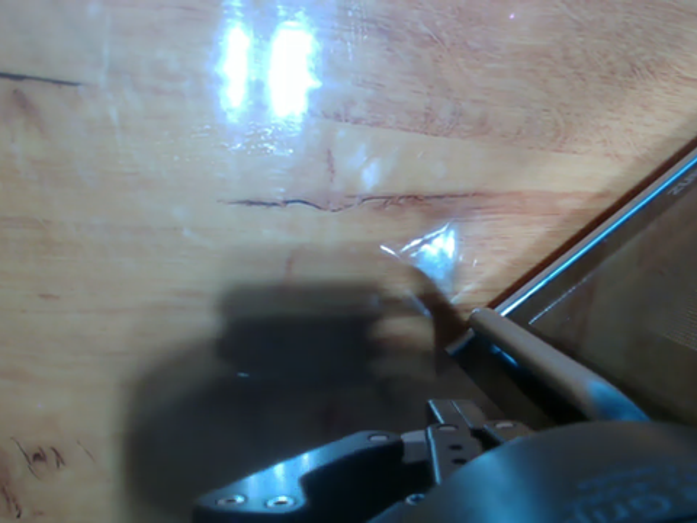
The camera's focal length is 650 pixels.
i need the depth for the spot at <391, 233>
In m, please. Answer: 0.421 m
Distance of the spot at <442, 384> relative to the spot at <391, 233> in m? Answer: 0.108 m
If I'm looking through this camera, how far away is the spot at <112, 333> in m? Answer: 0.405 m
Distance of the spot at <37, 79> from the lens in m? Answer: 0.379 m
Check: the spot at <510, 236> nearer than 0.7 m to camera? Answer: Yes
